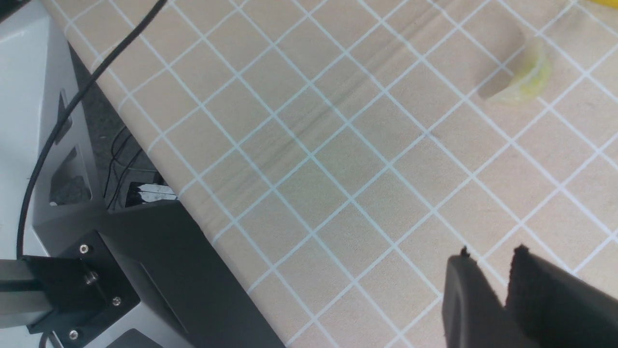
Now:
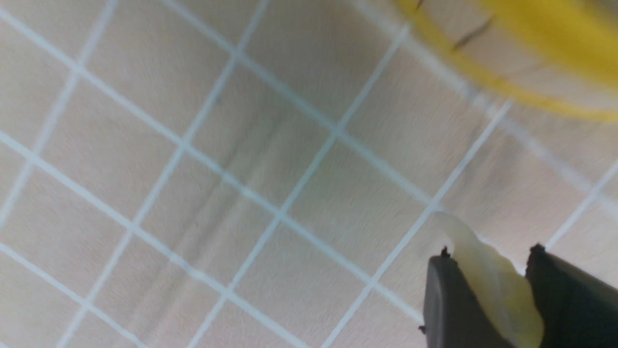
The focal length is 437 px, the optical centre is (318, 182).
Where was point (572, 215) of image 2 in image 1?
[606, 62]
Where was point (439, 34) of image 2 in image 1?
out of view
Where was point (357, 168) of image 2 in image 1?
[501, 22]
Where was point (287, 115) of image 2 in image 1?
out of view
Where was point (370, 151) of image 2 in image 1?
[509, 15]
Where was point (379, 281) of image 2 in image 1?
[501, 79]
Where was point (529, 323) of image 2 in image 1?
on the gripper
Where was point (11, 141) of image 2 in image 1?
out of view
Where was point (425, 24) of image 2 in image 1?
out of view
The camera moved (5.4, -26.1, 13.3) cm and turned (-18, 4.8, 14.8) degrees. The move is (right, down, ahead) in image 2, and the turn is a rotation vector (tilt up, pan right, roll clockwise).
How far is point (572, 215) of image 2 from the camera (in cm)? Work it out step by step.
Same point in image 1: (606, 62)
Lens distortion: small
Corrected for the turn = (606, 62) rotated by (18, -4.8, -14.8) degrees = (539, -172)
Shift in y = -172 - 215 = -387 px
Pixels from centre = -172 - 182 = -354 px
Depth = (focal length × move down - pixels from centre × move ahead) / shift = (437 × (-26.1) - (-354) × 13.3) / (-387) = (-11405.7 - (-4708.2)) / (-387) = -6697.5 / (-387) = 17.3 cm
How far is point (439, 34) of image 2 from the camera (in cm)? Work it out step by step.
Same point in image 1: out of view, so can't triangulate
Depth by eye ≈ 16.1 cm
